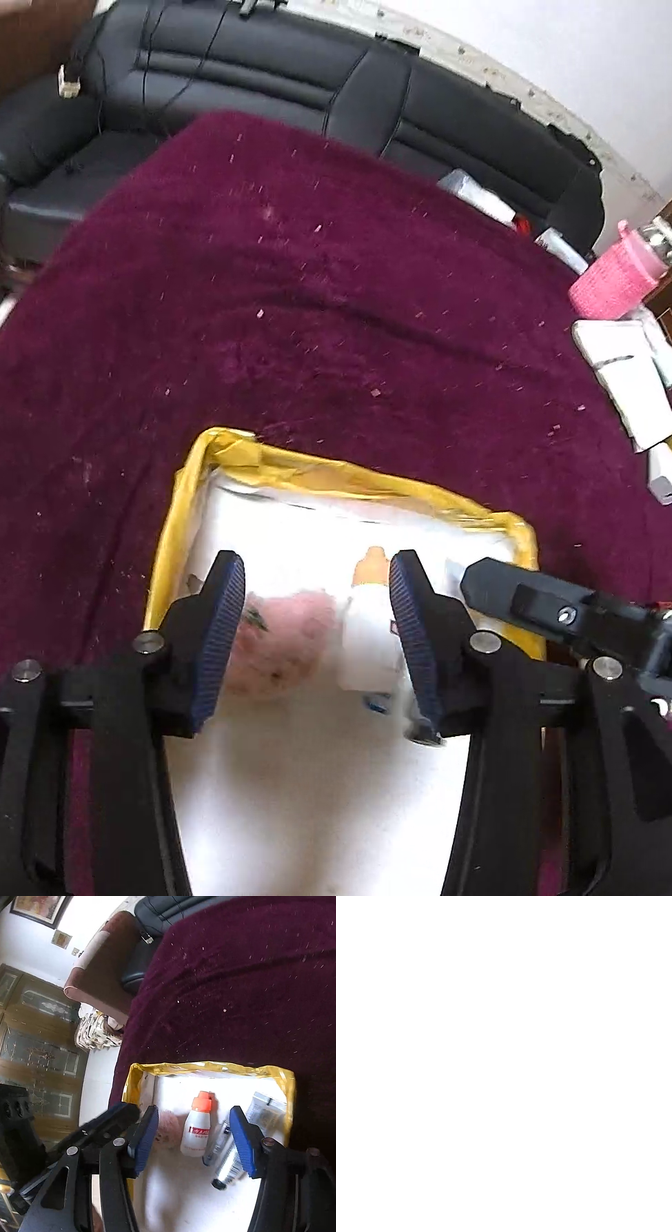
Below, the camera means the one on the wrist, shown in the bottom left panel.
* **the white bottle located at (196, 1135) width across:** 2.5 centimeters
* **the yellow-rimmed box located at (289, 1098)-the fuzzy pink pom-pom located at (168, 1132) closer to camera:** The yellow-rimmed box
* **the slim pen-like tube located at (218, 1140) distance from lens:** 15.1 centimeters
